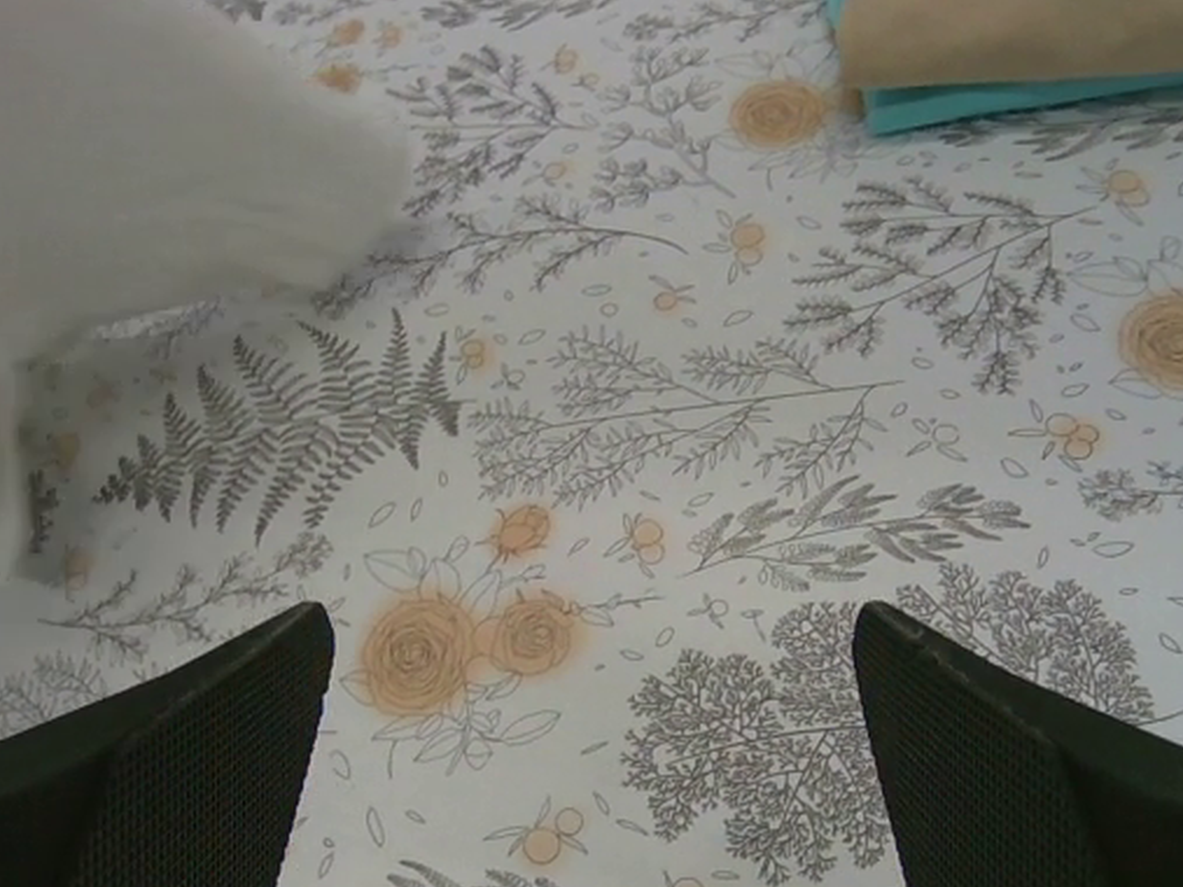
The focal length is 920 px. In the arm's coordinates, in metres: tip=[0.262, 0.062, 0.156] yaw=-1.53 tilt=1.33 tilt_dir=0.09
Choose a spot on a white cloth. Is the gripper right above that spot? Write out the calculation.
White cloth: pixel (87, 152)
Going straight down, the gripper lands at: (697, 777)
Error right in the image ≈ -0.182 m
Error up in the image ≈ 0.191 m
Image right, in the arm's axes = (cos(yaw), sin(yaw)) = (cos(-1.53), sin(-1.53)) = (0.041, -0.999)
Image up, in the arm's axes = (-sin(yaw), cos(yaw)) = (0.999, 0.041)
Move = error right · image right + error up · image up = -0.182 · (0.041, -0.999) + 0.191 · (0.999, 0.041) = (0.183, 0.190) m
New position = tip + move = (0.262, 0.062) + (0.183, 0.190) = (0.445, 0.252) m
Distance to move = √(0.183² + 0.190²) = 0.264 m
Lined up (within 0.02 m)? 0.264 ≥ 0.02, so no
